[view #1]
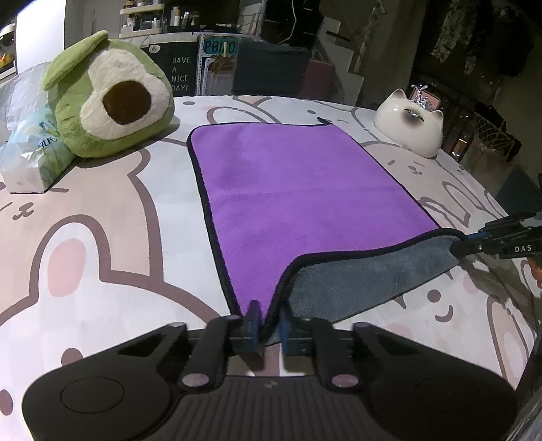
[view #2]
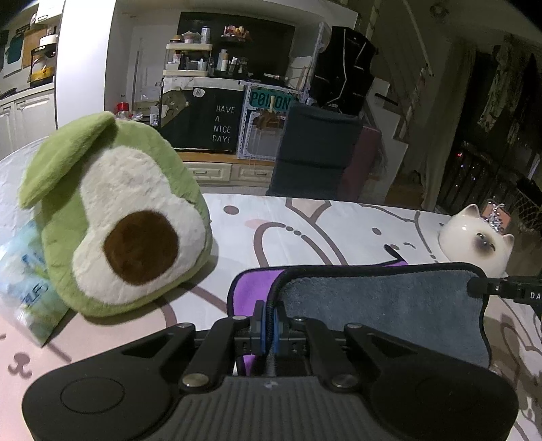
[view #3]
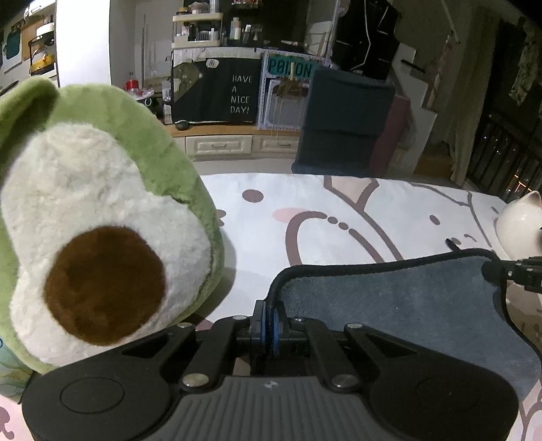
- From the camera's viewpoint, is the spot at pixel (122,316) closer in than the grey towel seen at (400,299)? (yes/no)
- yes
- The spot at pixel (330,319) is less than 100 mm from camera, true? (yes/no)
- no
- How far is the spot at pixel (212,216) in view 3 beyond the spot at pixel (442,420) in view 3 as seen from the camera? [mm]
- approximately 119 mm
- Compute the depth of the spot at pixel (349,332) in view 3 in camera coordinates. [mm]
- approximately 92 mm
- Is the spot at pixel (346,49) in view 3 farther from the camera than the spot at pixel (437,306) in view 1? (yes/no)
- yes
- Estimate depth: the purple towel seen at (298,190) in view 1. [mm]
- approximately 274 mm
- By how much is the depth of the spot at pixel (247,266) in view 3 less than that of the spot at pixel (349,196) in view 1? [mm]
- 72 mm
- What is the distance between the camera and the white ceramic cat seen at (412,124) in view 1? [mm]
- approximately 443 mm
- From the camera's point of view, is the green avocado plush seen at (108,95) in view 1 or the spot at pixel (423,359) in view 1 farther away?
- the green avocado plush seen at (108,95) in view 1
